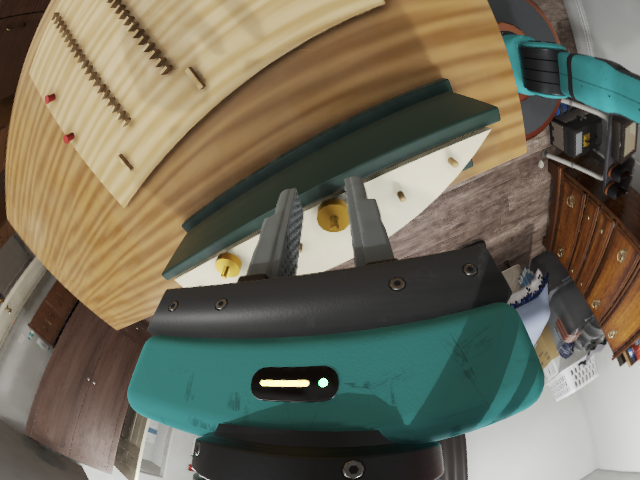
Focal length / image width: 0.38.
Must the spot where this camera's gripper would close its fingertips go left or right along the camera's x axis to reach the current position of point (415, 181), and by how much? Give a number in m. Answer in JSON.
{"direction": "right", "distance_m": 0.067}

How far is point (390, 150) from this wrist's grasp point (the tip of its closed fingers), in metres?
0.058

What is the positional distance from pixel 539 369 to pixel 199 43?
1.028ft

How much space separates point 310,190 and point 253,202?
0.248 ft

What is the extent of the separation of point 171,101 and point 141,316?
1.963 ft

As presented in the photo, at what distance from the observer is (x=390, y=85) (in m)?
0.207

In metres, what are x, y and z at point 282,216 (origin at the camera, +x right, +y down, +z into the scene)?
(-0.019, -0.012, 0.121)

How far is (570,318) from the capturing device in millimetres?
1027

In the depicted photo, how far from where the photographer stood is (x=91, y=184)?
0.897ft

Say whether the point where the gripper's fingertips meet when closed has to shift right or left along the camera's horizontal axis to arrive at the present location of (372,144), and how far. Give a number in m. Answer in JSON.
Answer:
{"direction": "right", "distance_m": 0.039}

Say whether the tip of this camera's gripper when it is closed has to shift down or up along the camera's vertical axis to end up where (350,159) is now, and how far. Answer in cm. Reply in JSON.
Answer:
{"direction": "up", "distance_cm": 3.4}

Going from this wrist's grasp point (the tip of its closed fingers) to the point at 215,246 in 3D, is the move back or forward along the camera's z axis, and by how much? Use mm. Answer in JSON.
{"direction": "forward", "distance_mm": 63}

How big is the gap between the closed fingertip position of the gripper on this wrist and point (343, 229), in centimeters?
3.9

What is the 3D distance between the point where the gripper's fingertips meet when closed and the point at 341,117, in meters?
0.132

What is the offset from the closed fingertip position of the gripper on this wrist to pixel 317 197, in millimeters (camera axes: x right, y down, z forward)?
(-4, -4, 29)

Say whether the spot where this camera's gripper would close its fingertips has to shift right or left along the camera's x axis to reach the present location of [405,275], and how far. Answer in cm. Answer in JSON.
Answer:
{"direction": "right", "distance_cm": 2.0}

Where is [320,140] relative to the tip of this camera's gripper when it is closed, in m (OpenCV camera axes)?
(-0.002, -0.074, 0.084)

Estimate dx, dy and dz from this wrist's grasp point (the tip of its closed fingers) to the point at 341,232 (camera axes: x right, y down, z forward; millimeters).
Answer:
(15, 21, 44)

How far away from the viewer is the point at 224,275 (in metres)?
0.201

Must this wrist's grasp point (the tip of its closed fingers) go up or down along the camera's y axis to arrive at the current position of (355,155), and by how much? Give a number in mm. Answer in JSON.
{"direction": "up", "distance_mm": 37}
